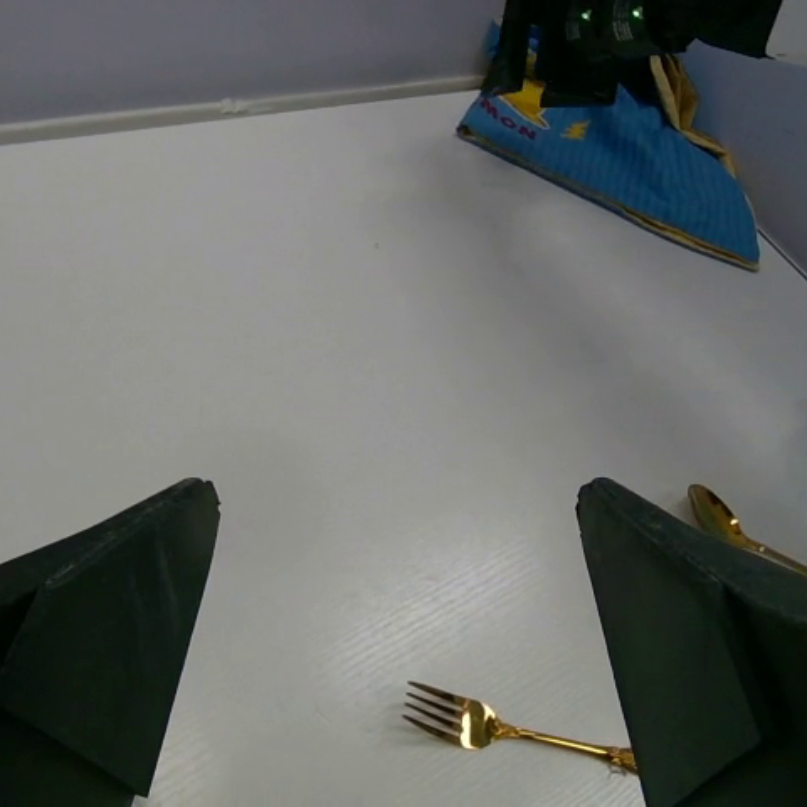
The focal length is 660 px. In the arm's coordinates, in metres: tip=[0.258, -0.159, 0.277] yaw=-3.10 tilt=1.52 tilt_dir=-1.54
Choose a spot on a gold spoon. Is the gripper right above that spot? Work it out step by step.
Gold spoon: at (700, 496)
Spot straight below the gripper: (298, 717)
Gap right in the picture: about 0.277 m
Gap up in the picture: about 0.160 m
Picture right, in the arm's axes = (cos(yaw), sin(yaw)) = (cos(-3.10), sin(-3.10)) = (-0.999, -0.042)
Picture up, in the arm's axes = (-sin(yaw), cos(yaw)) = (0.042, -0.999)
Move = gap right * picture right + gap up * picture up = 0.277 * (-0.999, -0.042) + 0.160 * (0.042, -0.999) = (-0.270, -0.171) m
Goal = tip + move = (0.258, -0.159) + (-0.270, -0.171) = (-0.012, -0.330) m
Distance to move = sqrt((-0.270)^2 + (-0.171)^2) = 0.320 m
Lined up (within 0.02 m)? 0.320 >= 0.02, so no
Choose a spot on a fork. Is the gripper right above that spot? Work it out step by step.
Fork: at (461, 722)
Spot straight below the gripper: (298, 717)
Gap right in the picture: about 0.092 m
Gap up in the picture: about 0.001 m
Picture right, in the arm's axes = (cos(yaw), sin(yaw)) = (cos(-3.10), sin(-3.10)) = (-0.999, -0.042)
Picture up, in the arm's axes = (-sin(yaw), cos(yaw)) = (0.042, -0.999)
Move = gap right * picture right + gap up * picture up = 0.092 * (-0.999, -0.042) + 0.001 * (0.042, -0.999) = (-0.092, -0.005) m
Goal = tip + move = (0.258, -0.159) + (-0.092, -0.005) = (0.166, -0.164) m
Distance to move = sqrt((-0.092)^2 + (-0.005)^2) = 0.092 m
Lined up (within 0.02 m)? 0.092 >= 0.02, so no
